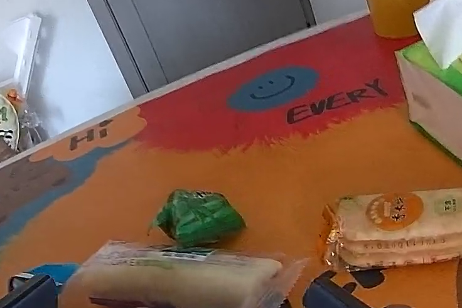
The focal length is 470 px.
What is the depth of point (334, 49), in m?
0.486
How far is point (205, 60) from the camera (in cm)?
200.5
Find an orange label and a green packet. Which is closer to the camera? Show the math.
Orange label: at (393, 211), depth ≈ 22.3 cm
Green packet: at (195, 219), depth ≈ 28.2 cm
Compare the depths: 22.3 < 28.2
Closer to the camera: orange label
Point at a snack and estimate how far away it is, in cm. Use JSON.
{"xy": [432, 225], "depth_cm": 20.6}
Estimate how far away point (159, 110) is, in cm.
52.9
